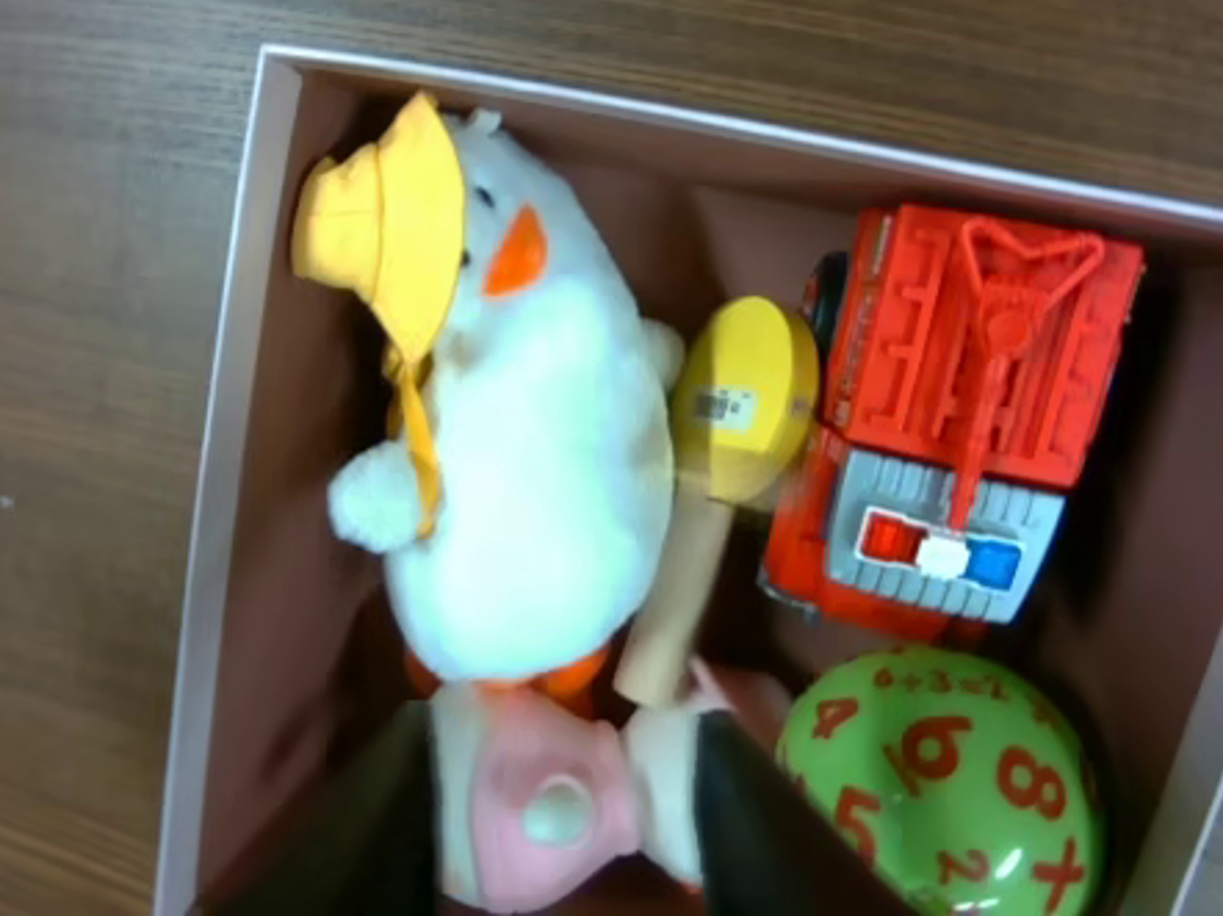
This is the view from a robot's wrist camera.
Q1. The toy truck is the goal: which vertical direction on screen gets the green ball there?
(A) up
(B) down
A1. A

Q2. So the gripper opens to 0.08 m. Is the toy truck narrow enough for it?
(A) Yes
(B) No
A2. A

